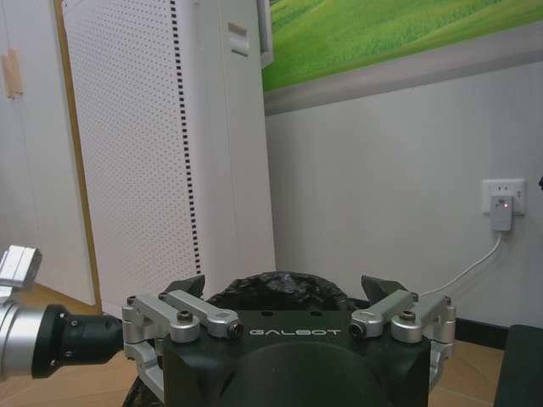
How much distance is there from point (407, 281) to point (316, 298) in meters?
0.736

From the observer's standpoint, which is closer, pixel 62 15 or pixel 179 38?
pixel 179 38

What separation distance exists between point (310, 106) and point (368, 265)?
1.763ft

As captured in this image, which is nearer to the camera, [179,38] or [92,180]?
[179,38]

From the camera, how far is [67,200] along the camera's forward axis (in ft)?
3.741

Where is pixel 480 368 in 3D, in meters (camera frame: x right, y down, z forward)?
(0.498, 0.380, 0.768)

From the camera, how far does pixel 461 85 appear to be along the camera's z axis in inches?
31.97

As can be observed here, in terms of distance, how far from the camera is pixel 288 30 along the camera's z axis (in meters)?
1.083

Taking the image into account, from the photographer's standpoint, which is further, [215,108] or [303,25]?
[303,25]

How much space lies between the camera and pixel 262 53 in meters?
1.145

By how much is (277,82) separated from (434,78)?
1.642 ft

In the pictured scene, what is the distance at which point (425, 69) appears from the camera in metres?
0.856

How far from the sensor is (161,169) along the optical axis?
2.647 feet

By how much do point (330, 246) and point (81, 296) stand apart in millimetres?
906

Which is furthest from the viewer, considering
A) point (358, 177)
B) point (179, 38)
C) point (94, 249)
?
point (94, 249)

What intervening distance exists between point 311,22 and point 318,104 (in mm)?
253

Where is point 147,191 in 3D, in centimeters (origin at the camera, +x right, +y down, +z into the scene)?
(-31.1, -3.8, 85.8)

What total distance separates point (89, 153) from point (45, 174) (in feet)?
1.133

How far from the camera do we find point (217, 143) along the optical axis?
2.601 feet

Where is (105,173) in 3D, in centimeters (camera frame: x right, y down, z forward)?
(-47.8, -9.6, 97.8)

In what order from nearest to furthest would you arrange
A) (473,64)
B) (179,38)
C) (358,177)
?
(179,38) → (473,64) → (358,177)

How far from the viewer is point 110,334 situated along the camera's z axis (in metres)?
0.326

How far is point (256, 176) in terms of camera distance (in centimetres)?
92.1
